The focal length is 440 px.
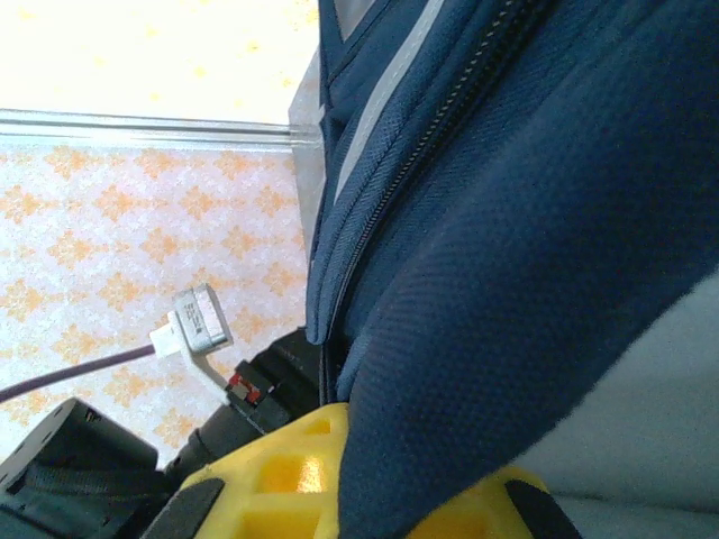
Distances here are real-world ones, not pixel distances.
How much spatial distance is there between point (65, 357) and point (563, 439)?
65.9 cm

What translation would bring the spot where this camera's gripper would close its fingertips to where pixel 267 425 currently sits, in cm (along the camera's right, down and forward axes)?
(-5.6, 5.6, 15.8)

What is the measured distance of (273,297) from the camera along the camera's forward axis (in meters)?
0.756

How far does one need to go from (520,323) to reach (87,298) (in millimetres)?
737

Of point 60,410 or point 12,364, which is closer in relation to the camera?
point 60,410

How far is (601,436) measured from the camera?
0.234 metres

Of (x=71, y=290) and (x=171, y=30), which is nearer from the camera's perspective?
(x=171, y=30)

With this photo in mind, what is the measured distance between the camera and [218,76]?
0.631 metres

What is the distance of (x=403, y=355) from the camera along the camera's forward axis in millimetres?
60

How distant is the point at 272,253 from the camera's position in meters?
0.770

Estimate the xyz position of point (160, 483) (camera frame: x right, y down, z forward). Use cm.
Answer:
(-11.6, 12.4, 24.7)

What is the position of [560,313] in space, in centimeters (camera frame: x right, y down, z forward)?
(2.3, 0.6, 5.1)

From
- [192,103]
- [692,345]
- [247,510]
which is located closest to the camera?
[247,510]

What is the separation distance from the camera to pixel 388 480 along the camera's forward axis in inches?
2.43

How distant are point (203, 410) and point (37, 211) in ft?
1.270

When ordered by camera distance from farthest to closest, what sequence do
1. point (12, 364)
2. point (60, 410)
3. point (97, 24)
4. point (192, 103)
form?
1. point (192, 103)
2. point (12, 364)
3. point (97, 24)
4. point (60, 410)

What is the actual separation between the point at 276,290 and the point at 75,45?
0.436 m

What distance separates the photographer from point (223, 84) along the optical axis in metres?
0.654

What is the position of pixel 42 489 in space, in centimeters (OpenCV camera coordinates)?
(-15.8, 11.0, 21.4)

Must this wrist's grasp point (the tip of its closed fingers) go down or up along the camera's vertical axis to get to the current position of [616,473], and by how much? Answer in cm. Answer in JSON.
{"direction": "down", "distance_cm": 7.4}

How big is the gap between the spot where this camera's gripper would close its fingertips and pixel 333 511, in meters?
0.037

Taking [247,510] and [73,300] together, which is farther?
[73,300]

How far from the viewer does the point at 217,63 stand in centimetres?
60.3

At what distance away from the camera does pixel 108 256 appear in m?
0.670

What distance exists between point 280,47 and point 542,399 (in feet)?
2.076

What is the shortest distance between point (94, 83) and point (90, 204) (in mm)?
180

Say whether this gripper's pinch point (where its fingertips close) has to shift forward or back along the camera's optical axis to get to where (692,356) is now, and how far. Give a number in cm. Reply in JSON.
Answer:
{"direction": "forward", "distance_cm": 9.5}
